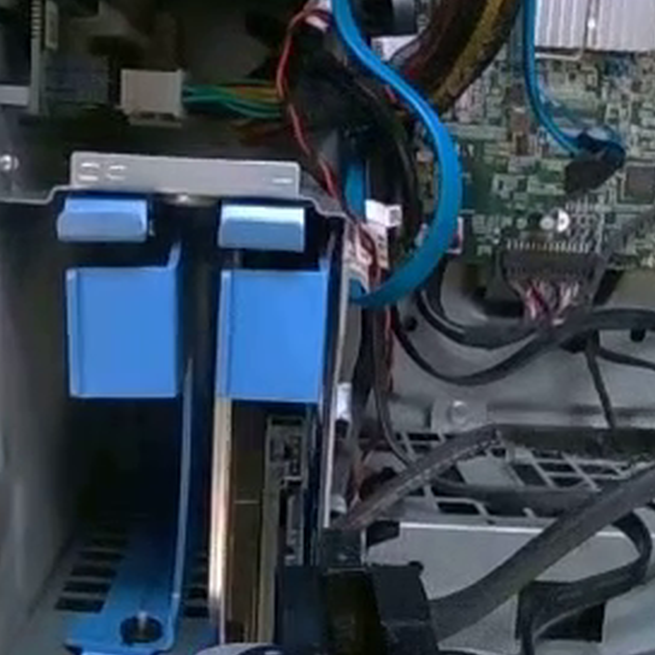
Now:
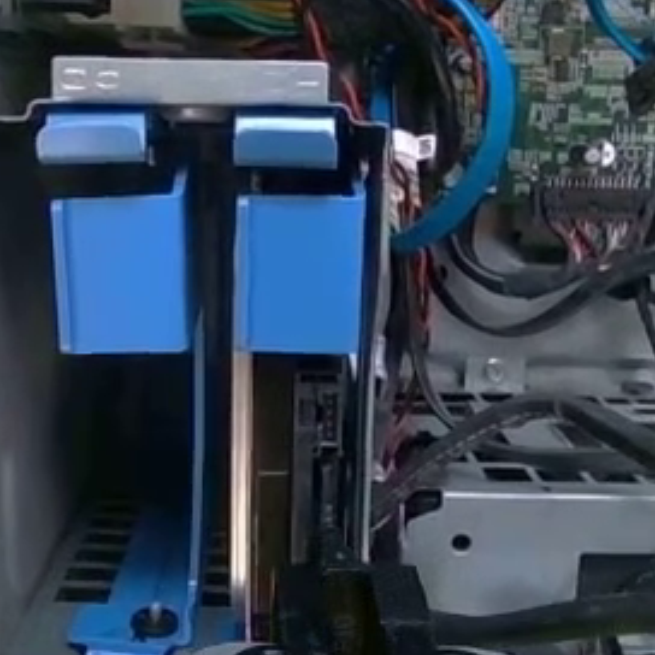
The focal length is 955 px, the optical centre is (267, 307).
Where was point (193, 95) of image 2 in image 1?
[187, 186]
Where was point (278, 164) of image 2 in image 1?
[255, 247]
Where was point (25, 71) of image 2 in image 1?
[44, 147]
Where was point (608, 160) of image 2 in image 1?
[562, 226]
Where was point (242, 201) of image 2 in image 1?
[225, 273]
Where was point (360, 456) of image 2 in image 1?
[321, 490]
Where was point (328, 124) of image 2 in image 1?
[298, 214]
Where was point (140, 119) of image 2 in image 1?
[143, 204]
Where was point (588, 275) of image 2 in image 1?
[541, 330]
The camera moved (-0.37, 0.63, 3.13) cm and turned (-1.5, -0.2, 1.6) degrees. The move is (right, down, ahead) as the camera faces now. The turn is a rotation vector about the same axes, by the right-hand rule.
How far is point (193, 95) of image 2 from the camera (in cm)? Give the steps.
In image 1: (187, 186)
Lens distortion: small
With the camera's turn undone = (187, 186) rotated by (1.5, 0.2, -1.6) degrees = (186, 163)
Disparity in y = 163 - 95 = 68 px
Pixels from centre = 163 - 307 = -144 px
Depth = (focal length · move down - pixels from centre · move ahead) / disparity = (955 · 0.63 - (-144) · 3.13) / 68 = (601.65 - (-450.72)) / 68 = 1052.37 / 68 = 15.5 cm
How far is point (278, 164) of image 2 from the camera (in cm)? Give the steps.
In image 1: (255, 247)
Lens distortion: small
With the camera's turn undone = (255, 247) rotated by (1.5, 0.2, -1.6) degrees = (256, 222)
Disparity in y = 222 - 164 = 58 px
Pixels from centre = 222 - 307 = -85 px
Depth = (focal length · move down - pixels from centre · move ahead) / disparity = (955 · 0.63 - (-85) · 3.13) / 58 = (601.65 - (-266.05)) / 58 = 867.7 / 58 = 15.0 cm
